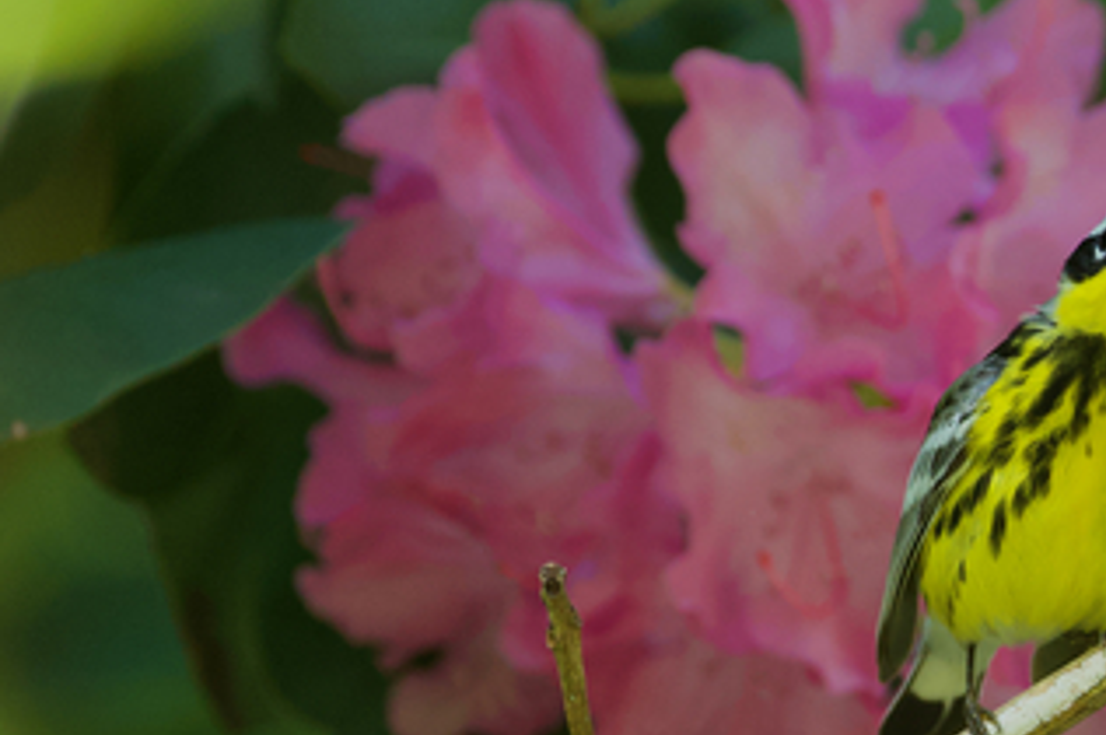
1. Tell me how far into the scene the leaf seen at 229,537 sits, measured from the camera.
485 millimetres
2. I'd like to know which is nearer the camera: the point at 1086,127 or the bird seen at 1044,484.
the bird seen at 1044,484
3. What's the range from the camera to the point at 232,523?
484 millimetres
4. what depth is the point at 201,292 at
410 millimetres
5. Guess how far the point at 743,141 is from the lens.
398 millimetres
6. Report the point-to-point distance between the bird seen at 1044,484 and the leaf seen at 229,537.
212 millimetres
7. How much distance lies between the point at 201,292 and the point at 232,523, point to point?
89 millimetres
